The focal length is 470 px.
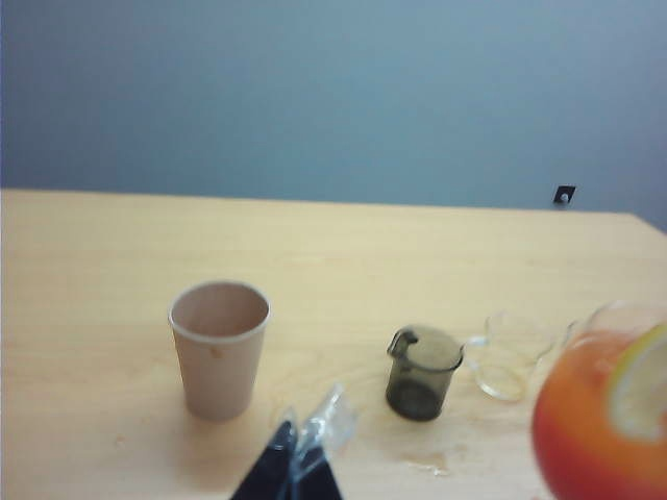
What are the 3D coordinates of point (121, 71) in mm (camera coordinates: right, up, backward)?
(-684, 558, -1474)

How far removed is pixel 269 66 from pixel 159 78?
0.349 meters

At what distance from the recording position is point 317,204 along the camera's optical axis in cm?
78.5

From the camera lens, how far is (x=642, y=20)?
6.071 ft

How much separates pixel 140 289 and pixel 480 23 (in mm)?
1621

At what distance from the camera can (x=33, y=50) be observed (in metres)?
1.384

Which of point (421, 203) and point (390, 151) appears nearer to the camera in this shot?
point (390, 151)

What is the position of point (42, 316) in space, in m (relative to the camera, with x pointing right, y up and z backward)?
(-0.289, -0.063, -0.458)

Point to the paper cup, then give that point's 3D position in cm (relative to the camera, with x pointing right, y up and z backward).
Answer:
(219, 349), at (-8.5, -6.8, -32.8)

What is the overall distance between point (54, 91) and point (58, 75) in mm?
54

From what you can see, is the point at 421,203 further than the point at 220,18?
Yes

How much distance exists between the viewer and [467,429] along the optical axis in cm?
40.3

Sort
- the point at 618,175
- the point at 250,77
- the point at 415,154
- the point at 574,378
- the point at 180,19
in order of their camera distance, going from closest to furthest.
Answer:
the point at 574,378 < the point at 180,19 < the point at 250,77 < the point at 415,154 < the point at 618,175

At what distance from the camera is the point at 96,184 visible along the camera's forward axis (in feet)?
5.513

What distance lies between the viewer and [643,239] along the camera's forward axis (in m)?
0.834

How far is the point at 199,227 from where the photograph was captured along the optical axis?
65.9 centimetres

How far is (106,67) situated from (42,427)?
4.594 ft

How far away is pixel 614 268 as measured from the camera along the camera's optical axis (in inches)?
28.33
